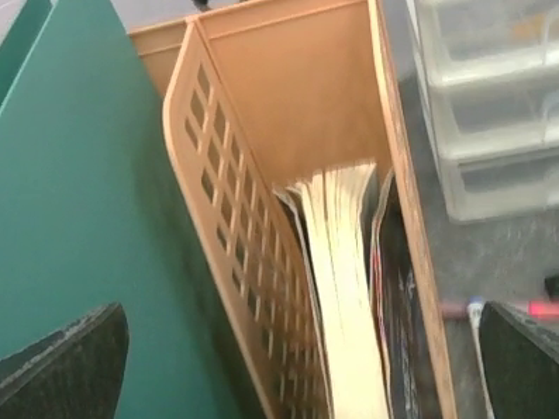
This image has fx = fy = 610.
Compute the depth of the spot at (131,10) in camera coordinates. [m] About 0.546 m from the camera.
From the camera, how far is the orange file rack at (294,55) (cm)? Around 28.8 cm.
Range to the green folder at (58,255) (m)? Maybe 0.185 m.
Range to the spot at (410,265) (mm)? Estimated at 245 mm.
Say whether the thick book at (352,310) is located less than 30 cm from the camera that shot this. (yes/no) Yes.
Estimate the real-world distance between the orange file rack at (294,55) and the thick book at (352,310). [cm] I'd say 13.4 cm.
